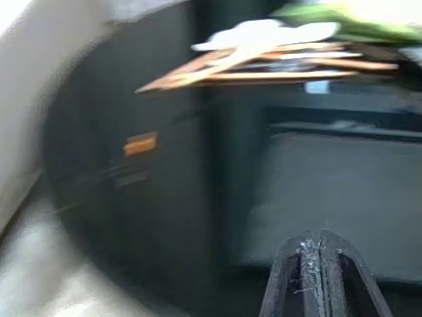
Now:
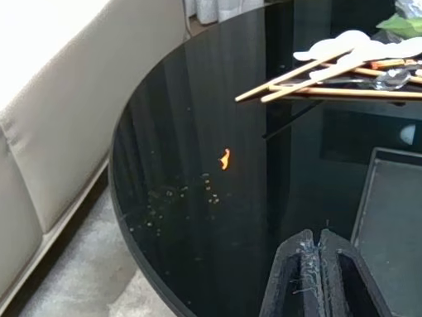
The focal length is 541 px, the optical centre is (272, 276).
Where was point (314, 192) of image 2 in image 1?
[232, 166]
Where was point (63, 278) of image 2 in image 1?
[0, 282]
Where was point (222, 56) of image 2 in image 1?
[140, 49]
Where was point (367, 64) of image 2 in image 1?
[275, 49]
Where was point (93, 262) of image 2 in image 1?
[29, 265]
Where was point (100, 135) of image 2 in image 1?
[26, 137]
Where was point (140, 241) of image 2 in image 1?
[68, 221]
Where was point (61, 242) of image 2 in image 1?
out of view
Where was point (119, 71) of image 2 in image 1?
[41, 73]
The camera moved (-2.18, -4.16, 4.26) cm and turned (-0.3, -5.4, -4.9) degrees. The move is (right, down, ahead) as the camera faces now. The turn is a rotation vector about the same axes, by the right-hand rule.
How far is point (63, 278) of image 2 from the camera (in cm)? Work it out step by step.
In image 1: (0, 282)
Lens distortion: small
Corrected for the turn = (0, 282) rotated by (0.3, 5.4, 4.9) degrees = (62, 259)
Parallax in y = 259 - 278 = -19 px
Pixels from centre = 259 - 276 = -17 px
Depth = (focal length * move down - pixels from centre * move ahead) / parallax = (541 * (-4.16) - (-17) * 4.26) / (-19) = (-2250.56 - (-72.42)) / (-19) = -2178.14 / (-19) = 114.6 cm
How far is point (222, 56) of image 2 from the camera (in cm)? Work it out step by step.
In image 1: (140, 49)
Lens distortion: small
Corrected for the turn = (140, 49) rotated by (0.3, 5.4, 4.9) degrees = (212, 41)
Parallax in y = 41 - 56 = -15 px
Pixels from centre = 41 - 276 = -235 px
Depth = (focal length * move down - pixels from centre * move ahead) / parallax = (541 * (-4.16) - (-235) * 4.26) / (-15) = (-2250.56 - (-1001.1)) / (-15) = -1249.46 / (-15) = 83.3 cm
